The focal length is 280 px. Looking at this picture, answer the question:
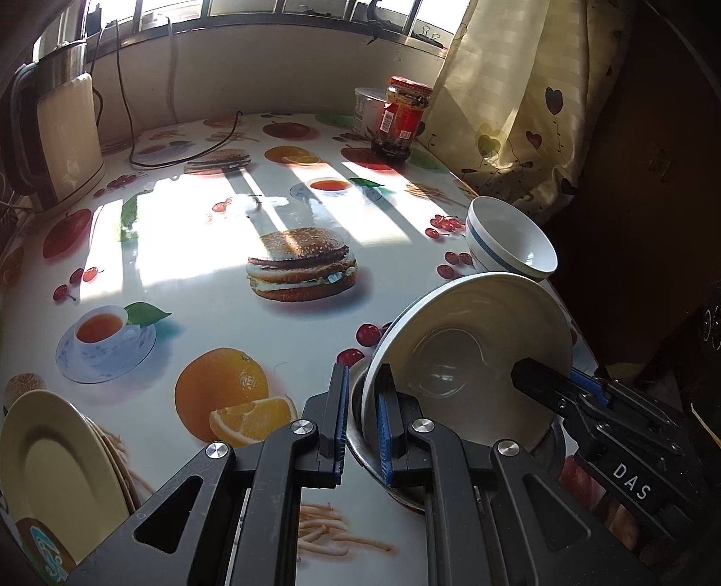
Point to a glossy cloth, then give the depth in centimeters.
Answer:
(189, 253), 20.7 centimeters

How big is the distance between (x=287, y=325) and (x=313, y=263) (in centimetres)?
6.5

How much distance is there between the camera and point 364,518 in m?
0.13

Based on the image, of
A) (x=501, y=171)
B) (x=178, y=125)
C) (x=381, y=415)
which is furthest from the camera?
(x=501, y=171)

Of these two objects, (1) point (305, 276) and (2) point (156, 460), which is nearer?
(2) point (156, 460)

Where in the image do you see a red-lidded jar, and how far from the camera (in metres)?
[401,120], 0.336 metres

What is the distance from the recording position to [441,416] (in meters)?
0.14

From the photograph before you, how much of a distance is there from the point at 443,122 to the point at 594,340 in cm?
90.0

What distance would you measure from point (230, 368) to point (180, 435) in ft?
0.19

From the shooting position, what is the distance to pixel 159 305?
17.3 centimetres

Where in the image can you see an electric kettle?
[59, 135]

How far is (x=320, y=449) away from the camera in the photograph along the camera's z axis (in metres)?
0.07

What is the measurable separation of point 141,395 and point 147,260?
4.81 inches

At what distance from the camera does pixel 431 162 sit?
0.43 metres

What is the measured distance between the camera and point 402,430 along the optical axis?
0.08 metres

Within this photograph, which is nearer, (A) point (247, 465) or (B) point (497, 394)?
(A) point (247, 465)

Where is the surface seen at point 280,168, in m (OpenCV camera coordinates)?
(-0.099, -0.170, 0.313)

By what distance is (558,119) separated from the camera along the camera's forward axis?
373mm

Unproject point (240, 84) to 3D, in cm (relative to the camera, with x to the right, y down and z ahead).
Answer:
(-22.8, -42.0, 37.2)

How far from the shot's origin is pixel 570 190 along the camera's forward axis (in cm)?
45.7
